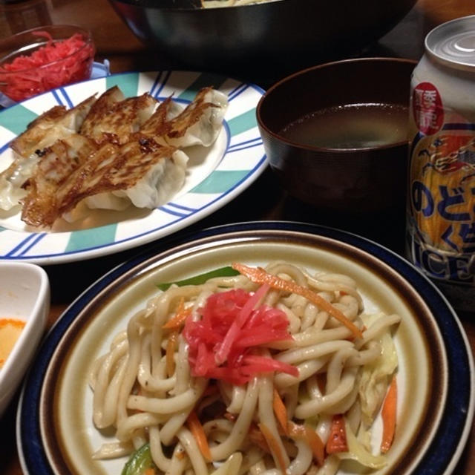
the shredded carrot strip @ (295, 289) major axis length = 7.6cm
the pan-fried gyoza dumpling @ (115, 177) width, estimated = 3.6cm
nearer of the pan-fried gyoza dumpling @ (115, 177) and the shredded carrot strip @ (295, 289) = The shredded carrot strip
